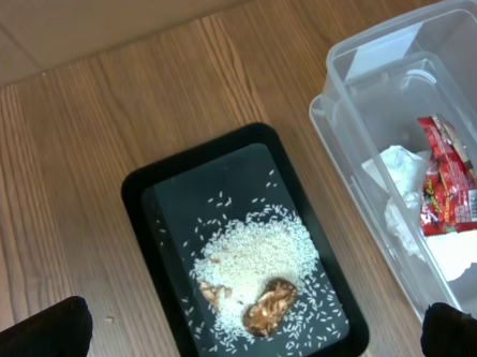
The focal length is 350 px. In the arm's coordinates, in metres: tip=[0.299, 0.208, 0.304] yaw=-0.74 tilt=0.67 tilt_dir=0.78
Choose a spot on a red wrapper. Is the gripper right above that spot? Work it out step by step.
Red wrapper: at (456, 210)
Spot straight below the gripper: (244, 282)
Error right in the picture ≈ 0.215 m
Error up in the picture ≈ 0.074 m
Picture right, in the arm's axes = (cos(yaw), sin(yaw)) = (cos(-0.74), sin(-0.74)) = (0.738, -0.674)
Picture up, in the arm's axes = (-sin(yaw), cos(yaw)) = (0.674, 0.738)
Move = error right × picture right + error up × picture up = 0.215 × (0.738, -0.674) + 0.074 × (0.674, 0.738) = (0.209, -0.090) m
Target = tip + move = (0.299, 0.208) + (0.209, -0.090) = (0.508, 0.118) m
Distance to move = √(0.209² + (-0.090)²) = 0.228 m
Lined up (within 0.02 m)? 0.228 ≥ 0.02, so no
